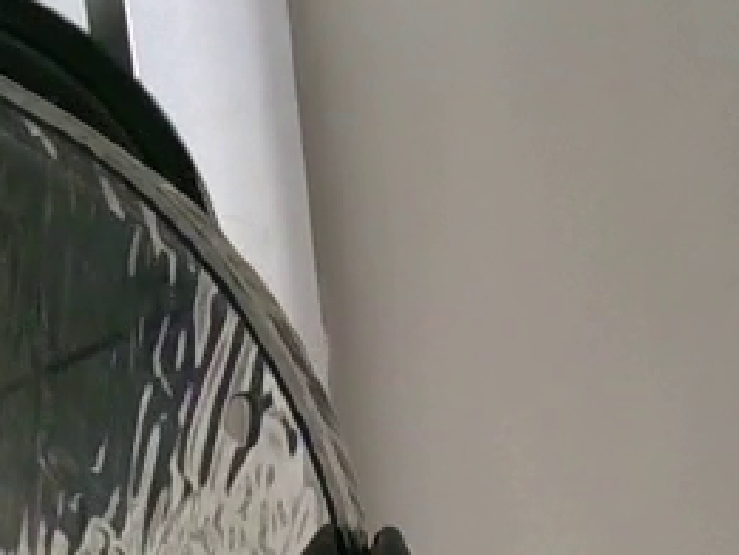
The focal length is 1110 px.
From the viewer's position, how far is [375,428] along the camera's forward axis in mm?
663

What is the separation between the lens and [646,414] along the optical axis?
580 mm

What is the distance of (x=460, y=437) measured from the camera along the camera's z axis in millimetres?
637

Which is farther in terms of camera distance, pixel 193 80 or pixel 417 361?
pixel 417 361

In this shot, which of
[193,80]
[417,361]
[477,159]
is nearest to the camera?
[193,80]

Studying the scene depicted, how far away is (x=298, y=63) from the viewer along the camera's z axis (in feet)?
2.02

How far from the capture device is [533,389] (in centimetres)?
60.7

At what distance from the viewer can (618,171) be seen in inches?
21.81

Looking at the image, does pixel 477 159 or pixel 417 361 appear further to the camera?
pixel 417 361

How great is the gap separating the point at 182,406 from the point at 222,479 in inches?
0.52

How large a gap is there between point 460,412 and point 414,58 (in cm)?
19.6

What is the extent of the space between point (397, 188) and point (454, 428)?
0.14 meters

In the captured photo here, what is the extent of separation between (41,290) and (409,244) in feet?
1.46

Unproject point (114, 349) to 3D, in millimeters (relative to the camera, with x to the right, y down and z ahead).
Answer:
(-40, 12, 176)

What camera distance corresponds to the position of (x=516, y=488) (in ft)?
2.06

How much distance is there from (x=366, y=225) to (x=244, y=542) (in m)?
0.47

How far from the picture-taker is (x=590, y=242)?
0.57 metres

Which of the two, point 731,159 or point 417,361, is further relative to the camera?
point 417,361

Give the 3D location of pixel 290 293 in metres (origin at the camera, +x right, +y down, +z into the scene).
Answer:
(-0.042, 0.010, 0.603)

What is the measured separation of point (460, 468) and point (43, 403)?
1.577 ft

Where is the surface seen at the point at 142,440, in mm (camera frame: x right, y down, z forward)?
(-36, 26, 176)

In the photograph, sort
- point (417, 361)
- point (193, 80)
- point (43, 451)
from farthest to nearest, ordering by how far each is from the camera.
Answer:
point (417, 361), point (193, 80), point (43, 451)

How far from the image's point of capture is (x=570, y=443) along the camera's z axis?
605mm
